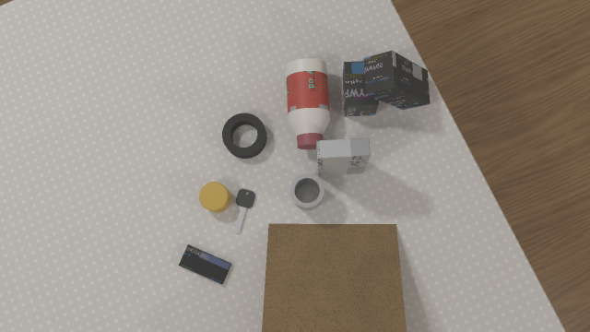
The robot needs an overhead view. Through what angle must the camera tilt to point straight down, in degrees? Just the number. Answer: 10
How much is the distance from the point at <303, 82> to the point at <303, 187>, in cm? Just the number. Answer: 12.2
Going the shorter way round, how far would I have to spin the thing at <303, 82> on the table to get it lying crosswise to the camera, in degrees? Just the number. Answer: 87
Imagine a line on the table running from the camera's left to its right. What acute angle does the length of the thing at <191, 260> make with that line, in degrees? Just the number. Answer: 23
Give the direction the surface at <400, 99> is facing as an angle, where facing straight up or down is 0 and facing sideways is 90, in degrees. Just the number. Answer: 90
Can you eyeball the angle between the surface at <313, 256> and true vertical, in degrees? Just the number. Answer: 61
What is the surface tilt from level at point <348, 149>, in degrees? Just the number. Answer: 0
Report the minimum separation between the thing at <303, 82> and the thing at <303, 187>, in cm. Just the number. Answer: 3.4
